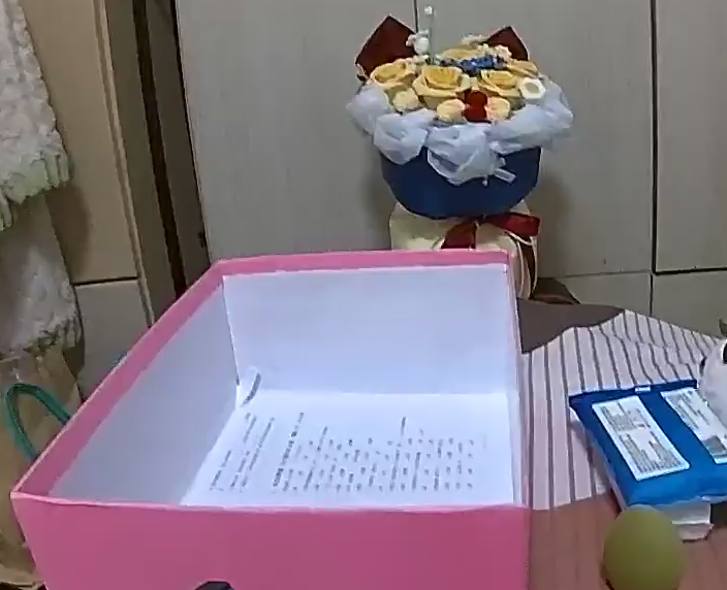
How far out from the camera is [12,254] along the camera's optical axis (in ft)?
4.102

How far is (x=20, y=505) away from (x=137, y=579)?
5.7 centimetres

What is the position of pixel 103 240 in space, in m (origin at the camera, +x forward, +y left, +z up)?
(1.352, 0.474, 0.108)

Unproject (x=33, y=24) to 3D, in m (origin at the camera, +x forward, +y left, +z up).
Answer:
(1.212, 0.588, 0.487)

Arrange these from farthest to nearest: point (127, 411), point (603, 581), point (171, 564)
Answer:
point (127, 411) → point (603, 581) → point (171, 564)

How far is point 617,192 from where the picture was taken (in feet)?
3.827

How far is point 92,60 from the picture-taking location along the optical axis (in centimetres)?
123.6

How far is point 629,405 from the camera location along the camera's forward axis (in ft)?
1.465

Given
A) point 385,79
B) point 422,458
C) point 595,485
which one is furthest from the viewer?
point 385,79

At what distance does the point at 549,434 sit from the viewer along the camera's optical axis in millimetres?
490

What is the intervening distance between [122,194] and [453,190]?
26.42 inches

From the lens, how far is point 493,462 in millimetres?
460

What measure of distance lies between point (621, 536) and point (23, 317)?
3.961 feet

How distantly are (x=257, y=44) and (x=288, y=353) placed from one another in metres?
0.708

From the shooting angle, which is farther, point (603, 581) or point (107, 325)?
point (107, 325)

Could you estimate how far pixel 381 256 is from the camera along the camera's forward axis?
0.522m

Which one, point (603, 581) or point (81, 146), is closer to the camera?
point (603, 581)

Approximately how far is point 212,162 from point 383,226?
0.288 meters

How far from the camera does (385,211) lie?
119.7 centimetres

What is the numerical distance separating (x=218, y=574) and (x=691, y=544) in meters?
0.253

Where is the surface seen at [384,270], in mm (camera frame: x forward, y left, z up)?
(524, -14, 17)

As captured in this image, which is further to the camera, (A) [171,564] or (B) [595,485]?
(B) [595,485]

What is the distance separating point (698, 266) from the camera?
3.933ft
